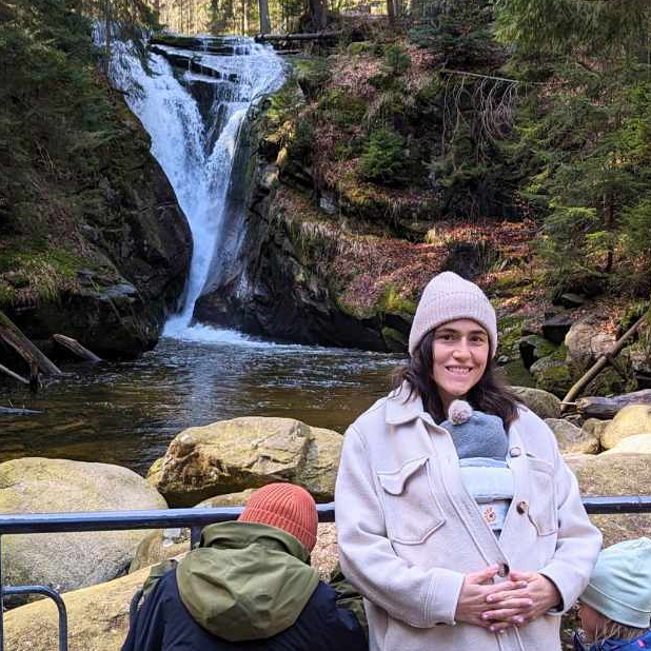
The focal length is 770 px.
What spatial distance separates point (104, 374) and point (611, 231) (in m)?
10.7

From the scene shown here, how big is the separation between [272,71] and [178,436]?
22.2m

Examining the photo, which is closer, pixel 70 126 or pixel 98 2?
pixel 70 126

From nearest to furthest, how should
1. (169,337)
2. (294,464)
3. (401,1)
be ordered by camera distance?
(294,464), (169,337), (401,1)

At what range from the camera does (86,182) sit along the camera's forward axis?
2139cm

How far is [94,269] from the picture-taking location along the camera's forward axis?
62.0ft

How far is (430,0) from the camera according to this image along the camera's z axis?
2511 centimetres

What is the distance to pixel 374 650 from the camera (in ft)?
7.05

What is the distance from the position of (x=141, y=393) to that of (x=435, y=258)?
10070 mm

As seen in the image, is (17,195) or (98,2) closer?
(17,195)

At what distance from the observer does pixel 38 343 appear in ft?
56.3

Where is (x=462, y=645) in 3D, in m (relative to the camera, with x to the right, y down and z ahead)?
(0.37, 0.85, 2.06)

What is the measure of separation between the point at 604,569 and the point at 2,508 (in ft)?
18.8

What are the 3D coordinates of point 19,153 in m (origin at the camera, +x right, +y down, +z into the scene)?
(-6.49, -3.65, 16.25)

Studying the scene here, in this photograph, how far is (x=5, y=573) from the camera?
5935mm

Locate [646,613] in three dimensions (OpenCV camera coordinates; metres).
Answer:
(0.96, 0.87, 2.33)

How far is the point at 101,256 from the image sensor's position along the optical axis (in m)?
20.1

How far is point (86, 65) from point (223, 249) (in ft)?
23.6

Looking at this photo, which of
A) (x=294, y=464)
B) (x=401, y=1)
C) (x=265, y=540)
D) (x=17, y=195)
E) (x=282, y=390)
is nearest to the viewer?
(x=265, y=540)

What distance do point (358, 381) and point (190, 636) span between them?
45.6 ft

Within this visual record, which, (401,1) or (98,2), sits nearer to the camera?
(98,2)

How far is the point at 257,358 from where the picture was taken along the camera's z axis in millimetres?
18774

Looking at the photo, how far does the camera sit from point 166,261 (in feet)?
76.6
